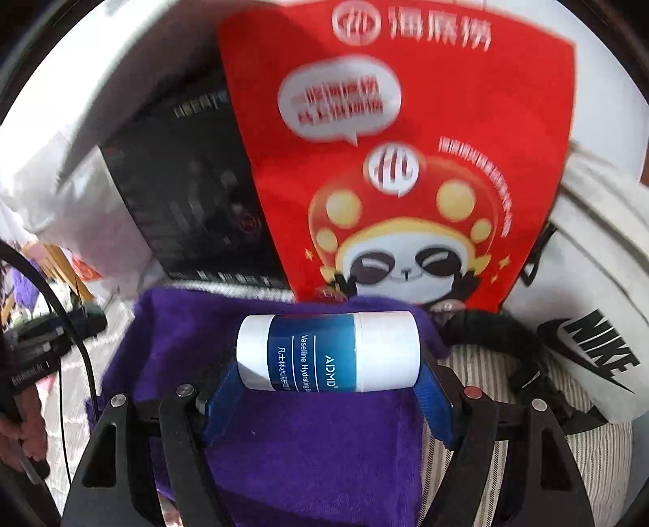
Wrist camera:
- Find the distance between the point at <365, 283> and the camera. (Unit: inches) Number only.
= 8.5
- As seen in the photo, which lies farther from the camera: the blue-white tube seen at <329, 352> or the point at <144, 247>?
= point at <144, 247>
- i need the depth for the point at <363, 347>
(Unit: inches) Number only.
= 3.7
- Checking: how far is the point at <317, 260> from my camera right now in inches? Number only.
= 8.4
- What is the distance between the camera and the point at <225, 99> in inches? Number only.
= 5.4
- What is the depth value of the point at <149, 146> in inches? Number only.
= 6.6
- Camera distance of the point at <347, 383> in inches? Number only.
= 3.7
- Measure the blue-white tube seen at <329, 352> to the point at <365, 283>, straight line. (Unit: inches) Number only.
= 5.1
